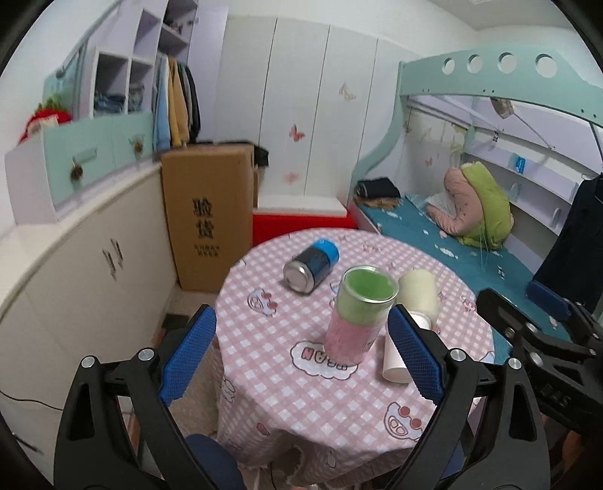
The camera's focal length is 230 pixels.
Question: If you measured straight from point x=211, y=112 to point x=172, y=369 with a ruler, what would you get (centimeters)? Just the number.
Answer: 168.6

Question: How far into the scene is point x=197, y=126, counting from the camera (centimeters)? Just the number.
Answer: 127.9

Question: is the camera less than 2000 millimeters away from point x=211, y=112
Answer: yes

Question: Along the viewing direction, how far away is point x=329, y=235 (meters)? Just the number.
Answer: 0.618

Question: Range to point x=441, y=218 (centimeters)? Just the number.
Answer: 148.4

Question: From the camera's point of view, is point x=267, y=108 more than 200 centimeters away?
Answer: no

